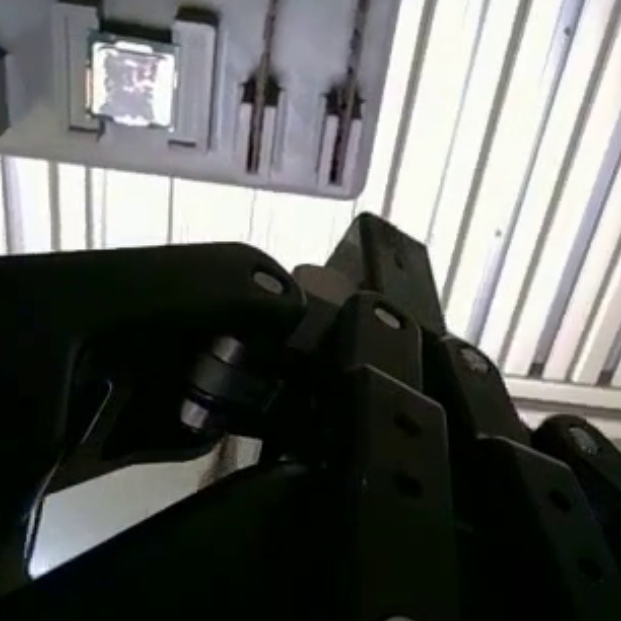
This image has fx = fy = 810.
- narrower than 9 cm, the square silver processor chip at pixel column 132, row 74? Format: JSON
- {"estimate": true}
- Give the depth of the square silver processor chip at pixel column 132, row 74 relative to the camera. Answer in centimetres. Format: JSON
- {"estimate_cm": 32.9}
